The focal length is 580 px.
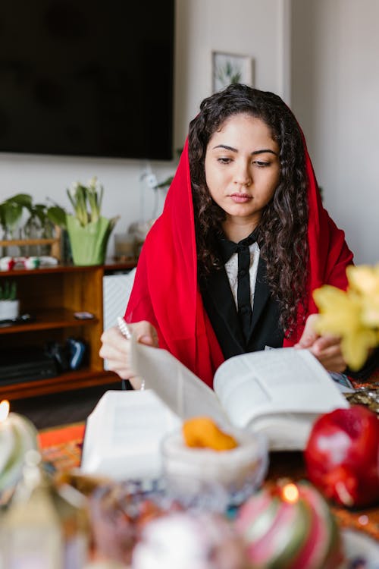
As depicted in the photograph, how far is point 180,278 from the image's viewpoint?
4.24 ft

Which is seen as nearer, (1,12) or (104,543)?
(104,543)

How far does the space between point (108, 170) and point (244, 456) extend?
112 inches

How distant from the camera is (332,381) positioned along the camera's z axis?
770 millimetres

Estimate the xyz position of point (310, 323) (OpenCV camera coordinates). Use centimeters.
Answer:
(22, 7, 104)

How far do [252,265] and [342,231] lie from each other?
0.25 m

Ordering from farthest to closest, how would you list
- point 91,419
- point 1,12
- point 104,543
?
point 1,12 → point 91,419 → point 104,543

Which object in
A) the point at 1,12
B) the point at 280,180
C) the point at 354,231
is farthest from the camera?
the point at 354,231

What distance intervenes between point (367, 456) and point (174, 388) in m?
0.27

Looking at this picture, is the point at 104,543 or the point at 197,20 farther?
the point at 197,20

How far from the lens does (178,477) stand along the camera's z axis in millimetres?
537

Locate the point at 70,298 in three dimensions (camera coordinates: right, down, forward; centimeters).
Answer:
(-64, 7, 307)

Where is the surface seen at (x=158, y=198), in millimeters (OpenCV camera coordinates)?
(-181, -507, 3396)

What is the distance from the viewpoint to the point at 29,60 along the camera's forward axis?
9.33ft

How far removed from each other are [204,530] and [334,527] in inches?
4.7

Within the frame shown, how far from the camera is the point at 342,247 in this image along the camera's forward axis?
140 centimetres

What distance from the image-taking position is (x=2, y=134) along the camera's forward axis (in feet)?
9.26

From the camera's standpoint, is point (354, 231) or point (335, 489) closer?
point (335, 489)

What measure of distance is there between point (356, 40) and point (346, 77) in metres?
0.25

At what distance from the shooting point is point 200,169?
135 centimetres

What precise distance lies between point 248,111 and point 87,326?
1.91 meters

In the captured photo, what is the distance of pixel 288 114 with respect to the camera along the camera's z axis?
1.31 m

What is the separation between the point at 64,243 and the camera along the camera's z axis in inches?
116
